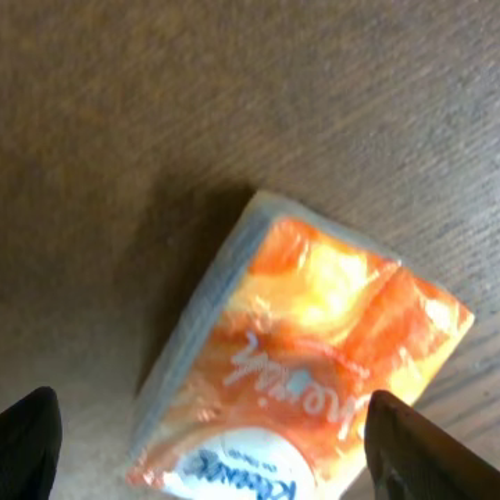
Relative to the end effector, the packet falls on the right.
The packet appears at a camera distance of 9 cm.
